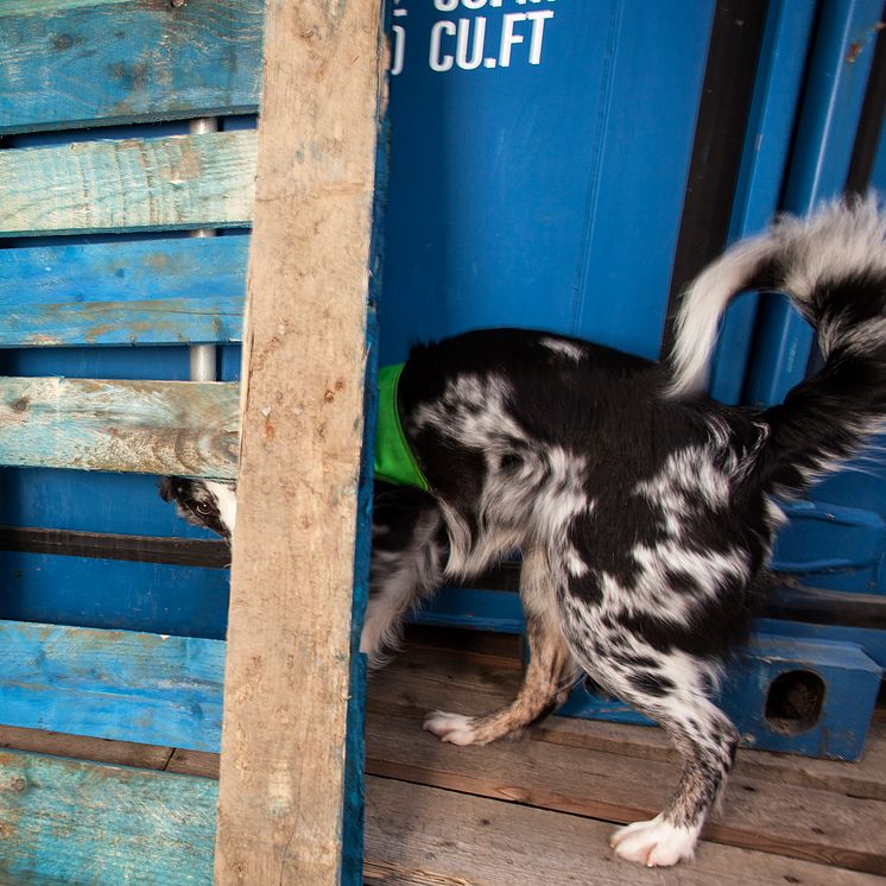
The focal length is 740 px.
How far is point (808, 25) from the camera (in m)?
0.798
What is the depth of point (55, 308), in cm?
73.8
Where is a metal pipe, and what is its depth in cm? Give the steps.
Location: (204, 352)
Endpoints: (204, 116), (204, 380)
Span in pixels = 380 - 116 = 264 px
Real span ≈ 32.0 cm
Depth = focal length × real span / span in pixels = 740 × 32.0 / 264 = 89.7 cm
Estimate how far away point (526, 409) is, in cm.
74.6
